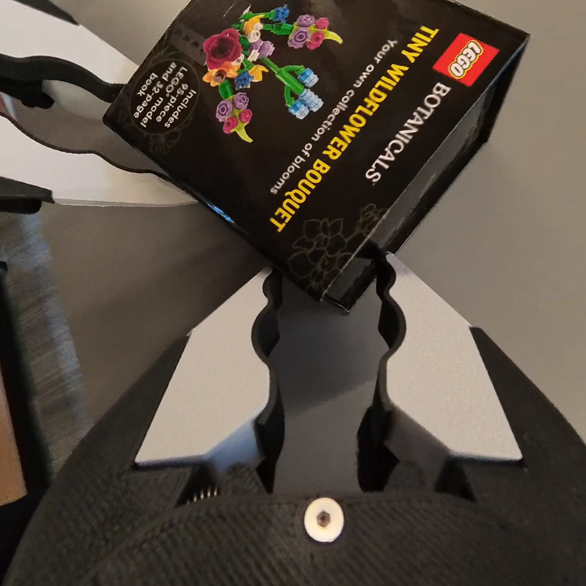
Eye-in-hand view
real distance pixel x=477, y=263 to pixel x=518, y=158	55 mm
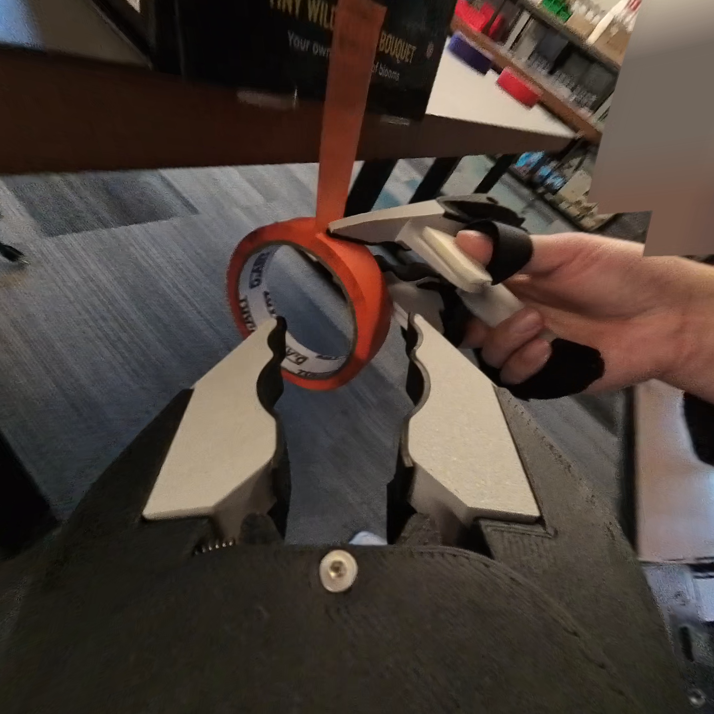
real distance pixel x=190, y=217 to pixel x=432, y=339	1250 mm
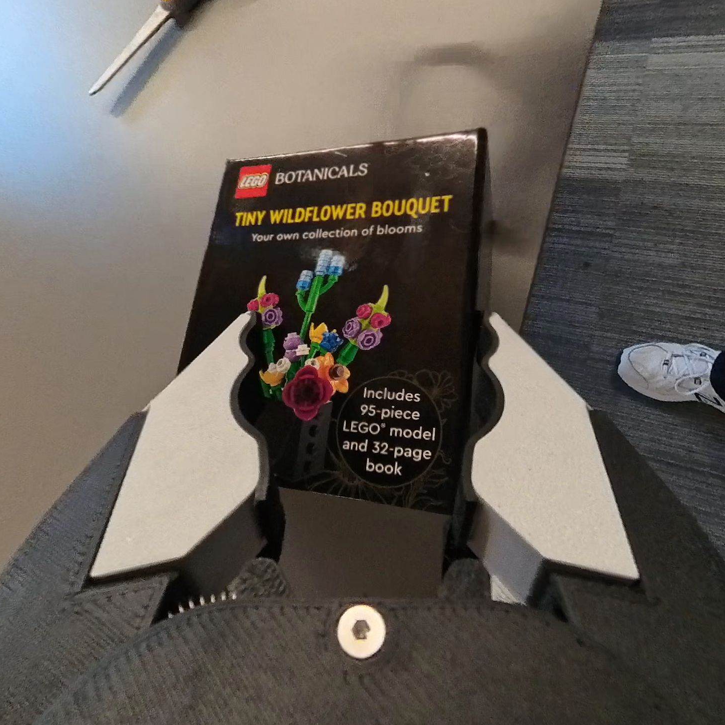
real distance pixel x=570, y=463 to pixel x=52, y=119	445 mm
